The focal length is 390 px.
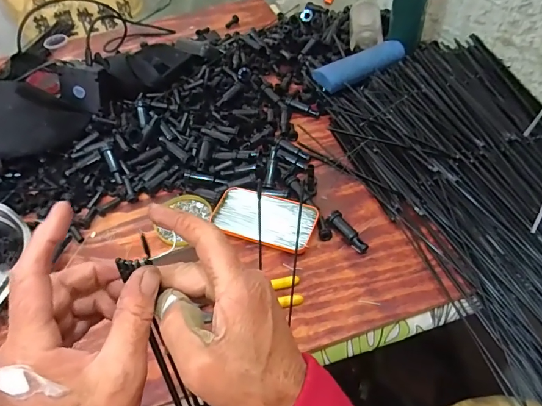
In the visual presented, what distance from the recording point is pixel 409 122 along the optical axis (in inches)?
24.43

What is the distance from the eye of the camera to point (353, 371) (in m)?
1.147

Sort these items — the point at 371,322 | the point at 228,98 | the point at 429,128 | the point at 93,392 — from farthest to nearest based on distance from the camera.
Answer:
1. the point at 228,98
2. the point at 429,128
3. the point at 371,322
4. the point at 93,392

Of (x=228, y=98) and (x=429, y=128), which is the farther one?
(x=228, y=98)

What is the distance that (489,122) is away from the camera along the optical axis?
0.581 meters

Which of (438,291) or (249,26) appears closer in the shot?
(438,291)

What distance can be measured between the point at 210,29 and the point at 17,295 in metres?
0.880

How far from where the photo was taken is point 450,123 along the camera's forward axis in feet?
1.993

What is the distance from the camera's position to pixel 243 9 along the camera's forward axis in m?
1.018

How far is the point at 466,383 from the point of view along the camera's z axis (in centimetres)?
106.5

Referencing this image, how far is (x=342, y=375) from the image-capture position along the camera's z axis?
1.146 m

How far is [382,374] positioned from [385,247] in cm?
74.9

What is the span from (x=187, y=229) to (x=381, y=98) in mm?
512

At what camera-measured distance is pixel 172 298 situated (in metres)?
0.248

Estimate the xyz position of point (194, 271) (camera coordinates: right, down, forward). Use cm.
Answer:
(-5.1, 4.5, 25.9)

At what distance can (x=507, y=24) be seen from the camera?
597 millimetres

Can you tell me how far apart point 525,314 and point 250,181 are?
394 mm

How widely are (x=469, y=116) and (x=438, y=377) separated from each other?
0.851m

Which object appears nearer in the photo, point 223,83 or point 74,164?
point 74,164

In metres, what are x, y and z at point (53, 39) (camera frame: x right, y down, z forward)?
(-0.497, -0.373, 0.895)

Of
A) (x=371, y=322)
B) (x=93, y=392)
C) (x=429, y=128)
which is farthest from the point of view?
(x=429, y=128)

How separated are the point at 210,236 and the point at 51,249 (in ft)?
0.298

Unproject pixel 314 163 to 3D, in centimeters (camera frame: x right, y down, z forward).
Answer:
(7.1, -6.5, 63.8)
